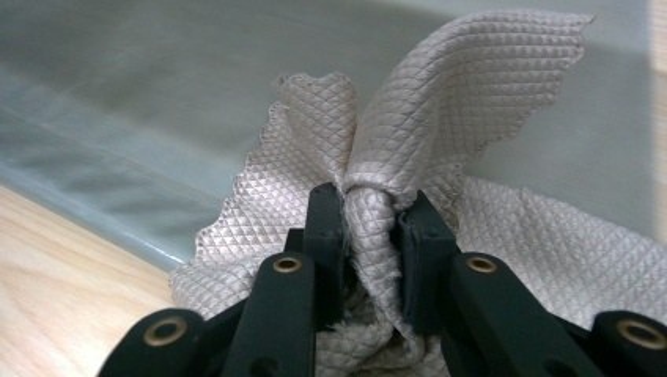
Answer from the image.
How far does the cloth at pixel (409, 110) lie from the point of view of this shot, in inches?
3.4 inches.
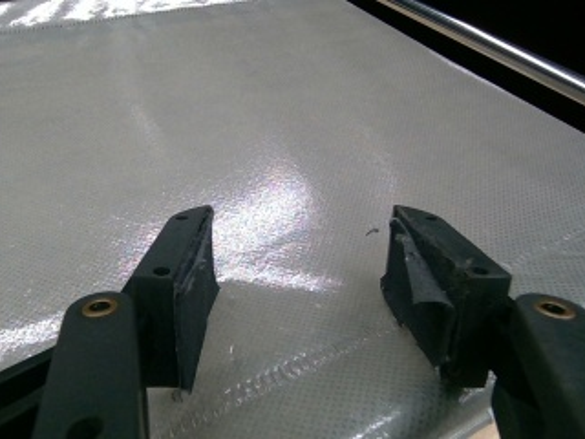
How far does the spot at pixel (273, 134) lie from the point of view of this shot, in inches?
9.2 inches.
